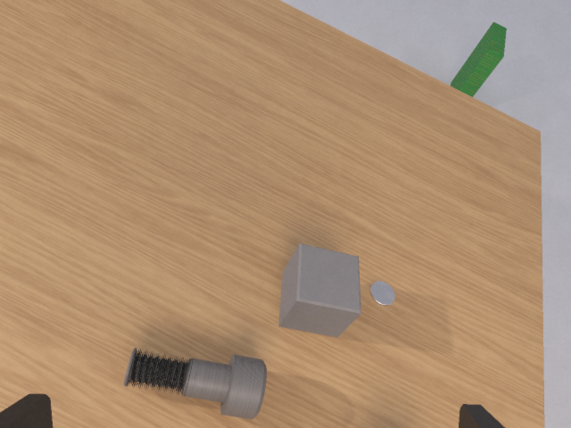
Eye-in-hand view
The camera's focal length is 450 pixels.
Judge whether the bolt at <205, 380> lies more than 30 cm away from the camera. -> No
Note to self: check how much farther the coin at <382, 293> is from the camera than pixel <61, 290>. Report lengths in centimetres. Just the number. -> 6.2
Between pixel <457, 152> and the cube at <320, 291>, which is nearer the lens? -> cube at <320, 291>
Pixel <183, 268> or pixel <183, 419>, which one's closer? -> pixel <183, 419>
